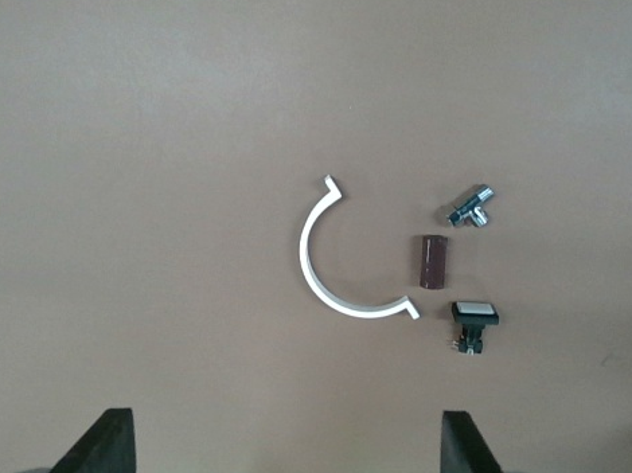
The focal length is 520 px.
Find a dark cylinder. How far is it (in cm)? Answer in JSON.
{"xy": [433, 245], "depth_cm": 60.3}
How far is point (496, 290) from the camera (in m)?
0.638
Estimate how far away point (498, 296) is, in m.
0.639
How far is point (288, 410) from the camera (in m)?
0.688
